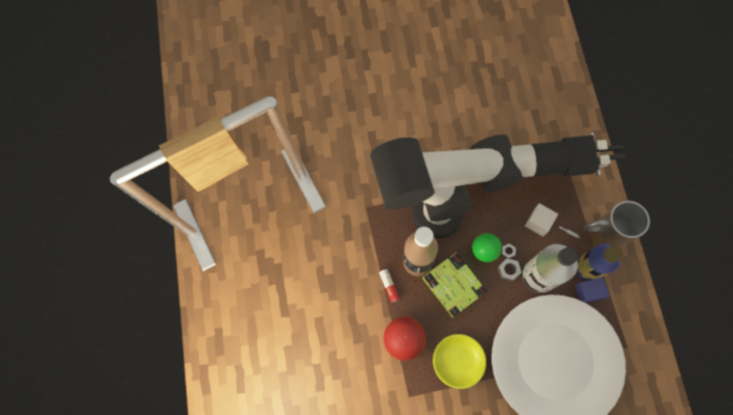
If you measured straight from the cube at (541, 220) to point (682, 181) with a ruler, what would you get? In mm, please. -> ~1109 mm
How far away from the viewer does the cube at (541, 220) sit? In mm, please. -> ~1181 mm
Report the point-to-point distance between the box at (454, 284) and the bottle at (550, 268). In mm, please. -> ~208 mm
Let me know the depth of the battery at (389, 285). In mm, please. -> ~1181 mm
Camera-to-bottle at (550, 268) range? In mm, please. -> ~1032 mm
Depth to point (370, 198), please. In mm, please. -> ~1254 mm
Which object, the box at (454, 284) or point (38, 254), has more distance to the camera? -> point (38, 254)
